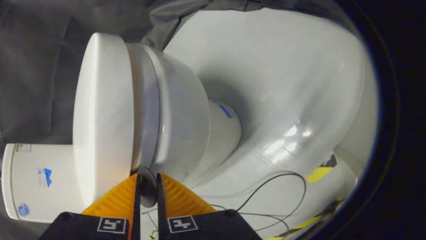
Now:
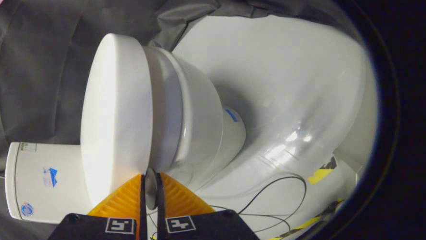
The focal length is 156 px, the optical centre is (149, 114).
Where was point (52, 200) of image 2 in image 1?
[48, 200]
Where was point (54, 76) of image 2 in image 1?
[48, 76]
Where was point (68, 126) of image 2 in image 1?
[64, 125]
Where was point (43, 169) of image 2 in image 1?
[38, 169]
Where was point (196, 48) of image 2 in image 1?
[189, 43]
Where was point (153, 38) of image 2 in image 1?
[146, 35]
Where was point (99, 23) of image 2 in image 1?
[91, 22]
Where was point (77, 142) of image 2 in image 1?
[70, 142]
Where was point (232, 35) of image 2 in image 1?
[225, 29]
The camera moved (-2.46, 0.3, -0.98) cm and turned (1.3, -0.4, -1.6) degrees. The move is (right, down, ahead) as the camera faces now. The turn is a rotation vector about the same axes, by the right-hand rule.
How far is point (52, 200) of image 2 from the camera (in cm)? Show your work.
Match in image 1: (48, 200)
Lens distortion: too large to triangulate
Depth ≈ 33.0 cm
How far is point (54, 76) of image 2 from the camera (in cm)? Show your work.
Match in image 1: (48, 76)
Lens distortion: too large to triangulate
Depth ≈ 78.1 cm
